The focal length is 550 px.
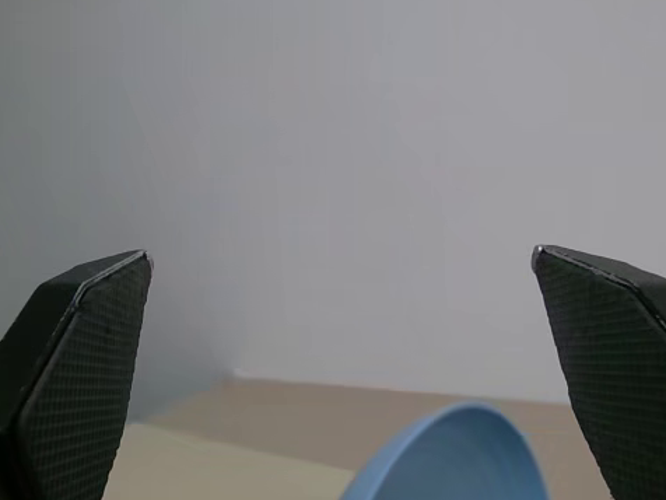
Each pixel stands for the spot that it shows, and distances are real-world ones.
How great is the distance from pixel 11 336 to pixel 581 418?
8.3 cm

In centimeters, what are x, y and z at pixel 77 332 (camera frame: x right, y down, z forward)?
(-3.2, 1.0, 6.7)

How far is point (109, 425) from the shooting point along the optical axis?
7.6 cm

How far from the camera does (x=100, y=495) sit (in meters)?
0.074

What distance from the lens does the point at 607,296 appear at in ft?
0.265

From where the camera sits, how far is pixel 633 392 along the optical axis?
2.99 inches

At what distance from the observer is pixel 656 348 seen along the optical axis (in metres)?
0.071

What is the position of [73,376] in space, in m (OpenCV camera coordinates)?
(-0.032, 0.016, 0.065)

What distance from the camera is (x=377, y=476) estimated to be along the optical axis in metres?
0.160

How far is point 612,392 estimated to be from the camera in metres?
0.081

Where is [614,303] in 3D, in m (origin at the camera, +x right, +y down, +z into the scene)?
(0.039, 0.007, 0.079)

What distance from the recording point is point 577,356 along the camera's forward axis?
0.090 m

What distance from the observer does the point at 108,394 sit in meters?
0.076

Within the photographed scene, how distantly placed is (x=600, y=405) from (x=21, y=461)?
77 mm
